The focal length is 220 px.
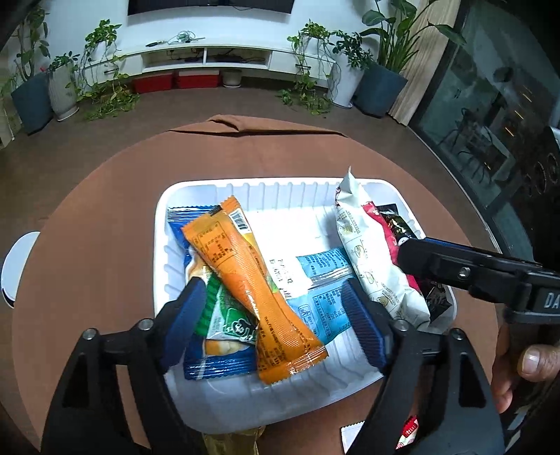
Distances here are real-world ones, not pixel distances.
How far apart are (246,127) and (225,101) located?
48.68 inches

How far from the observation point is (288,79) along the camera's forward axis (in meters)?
1.521

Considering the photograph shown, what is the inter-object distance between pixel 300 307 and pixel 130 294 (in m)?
0.139

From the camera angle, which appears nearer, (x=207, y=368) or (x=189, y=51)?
(x=207, y=368)

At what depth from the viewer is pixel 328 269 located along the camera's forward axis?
171mm

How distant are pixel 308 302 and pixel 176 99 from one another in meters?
1.570

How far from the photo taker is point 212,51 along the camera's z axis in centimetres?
116.8

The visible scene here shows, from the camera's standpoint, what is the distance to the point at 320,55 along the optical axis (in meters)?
1.251

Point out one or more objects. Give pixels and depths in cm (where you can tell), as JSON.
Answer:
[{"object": "orange packet", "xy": [252, 291], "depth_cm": 12.7}, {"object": "white seat", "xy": [18, 266]}, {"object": "white tray", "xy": [245, 182], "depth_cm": 19.2}]

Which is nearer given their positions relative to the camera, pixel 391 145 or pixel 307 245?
pixel 307 245

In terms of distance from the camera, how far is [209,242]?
14.0 cm

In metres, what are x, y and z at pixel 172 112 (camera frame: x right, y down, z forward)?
(-0.626, -0.692, 1.104)

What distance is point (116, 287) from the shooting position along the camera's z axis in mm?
144

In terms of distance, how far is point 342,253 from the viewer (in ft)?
0.612

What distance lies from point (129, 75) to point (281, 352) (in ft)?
5.731

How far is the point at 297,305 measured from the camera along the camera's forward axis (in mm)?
146

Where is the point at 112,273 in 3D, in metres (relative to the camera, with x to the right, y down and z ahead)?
(-0.143, 0.043, 0.149)

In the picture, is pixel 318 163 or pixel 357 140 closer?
pixel 318 163
